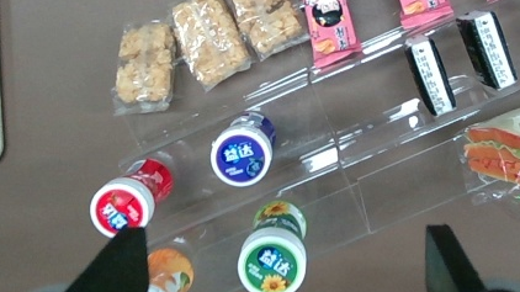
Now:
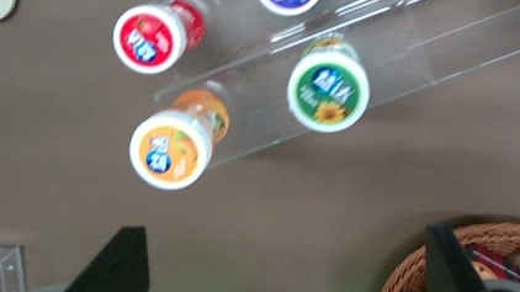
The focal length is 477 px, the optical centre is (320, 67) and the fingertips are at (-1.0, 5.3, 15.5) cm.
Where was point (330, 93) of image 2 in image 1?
[273, 267]
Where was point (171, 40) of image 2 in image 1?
[141, 210]
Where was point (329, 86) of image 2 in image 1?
[272, 262]
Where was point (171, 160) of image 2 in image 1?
out of view
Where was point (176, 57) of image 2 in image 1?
[146, 222]
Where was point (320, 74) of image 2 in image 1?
[264, 253]
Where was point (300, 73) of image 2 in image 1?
[247, 251]
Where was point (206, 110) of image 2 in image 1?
[171, 273]
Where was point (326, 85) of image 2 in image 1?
[269, 261]
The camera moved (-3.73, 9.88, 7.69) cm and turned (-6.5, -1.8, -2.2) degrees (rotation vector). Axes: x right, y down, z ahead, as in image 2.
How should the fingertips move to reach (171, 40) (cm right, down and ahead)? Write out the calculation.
In image 1: (141, 210)
Lens distortion: small
Without the rotation = (141, 210) rotated by (6.5, 1.8, 2.2) degrees = (158, 145)
Disparity in y = 145 - 40 = 105 px
Pixels from centre = 145 - 67 = 78 px
Depth = (focal length × move down - pixels from centre × move ahead) / disparity = (477 × 9.88 - 78 × 7.69) / 105 = (4712.76 - 599.82) / 105 = 4112.94 / 105 = 39.2 cm
Right of the camera = (x - centre x) × depth / focal length = (171 - 320) × 39.2 / 477 = -12.2 cm
Down from the camera = (y - centre y) × depth / focal length = (40 - 67) × 39.2 / 477 = -2.2 cm
From the fingertips = (right, down, depth) - fingertips = (-12.2, -2.2, 39.2) - (-1.0, 5.3, 15.5) = (-11.2, -7.5, 23.7) cm
Between the fingers? no
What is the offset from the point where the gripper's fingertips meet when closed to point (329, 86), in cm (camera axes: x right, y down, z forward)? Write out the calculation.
In image 1: (272, 262)
Lens distortion: small
Without the rotation = (272, 262) rotated by (6.5, 1.8, 2.2) degrees = (283, 199)
Disparity in y = 199 - 86 = 113 px
Pixels from centre = 199 - 67 = 132 px
Depth = (focal length × move down - pixels from centre × move ahead) / disparity = (477 × 9.88 - 132 × 7.69) / 113 = (4712.76 - 1015.08) / 113 = 3697.68 / 113 = 32.7 cm
Right of the camera = (x - centre x) × depth / focal length = (329 - 320) × 32.7 / 477 = 0.6 cm
Down from the camera = (y - centre y) × depth / focal length = (86 - 67) × 32.7 / 477 = 1.3 cm
From the fingertips = (right, down, depth) - fingertips = (0.6, 1.3, 32.7) - (-1.0, 5.3, 15.5) = (1.6, -4.0, 17.2) cm
Between the fingers? no
